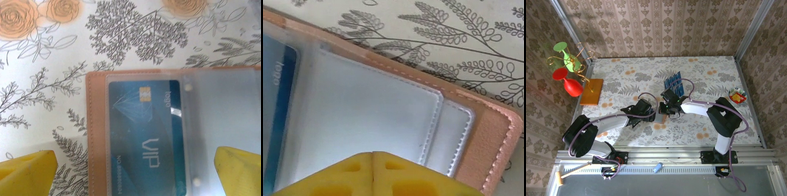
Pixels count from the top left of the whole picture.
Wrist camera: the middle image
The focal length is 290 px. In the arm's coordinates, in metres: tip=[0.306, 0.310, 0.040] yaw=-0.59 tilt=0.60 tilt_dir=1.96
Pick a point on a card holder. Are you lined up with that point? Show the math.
Card holder: at (486, 132)
Going straight down, the gripper lands at: (401, 141)
Error right in the image ≈ 0.031 m
Error up in the image ≈ 0.010 m
Image right, in the arm's axes = (cos(yaw), sin(yaw)) = (cos(-0.59), sin(-0.59)) = (0.831, -0.556)
Image up, in the arm's axes = (-sin(yaw), cos(yaw)) = (0.556, 0.831)
Move = error right × image right + error up × image up = 0.031 × (0.831, -0.556) + 0.010 × (0.556, 0.831) = (0.031, -0.009) m
Goal = tip + move = (0.306, 0.310) + (0.031, -0.009) = (0.337, 0.301) m
Length of the move = √(0.031² + (-0.009)²) = 0.032 m
Lined up (within 0.02 m)? 0.032 ≥ 0.02, so no
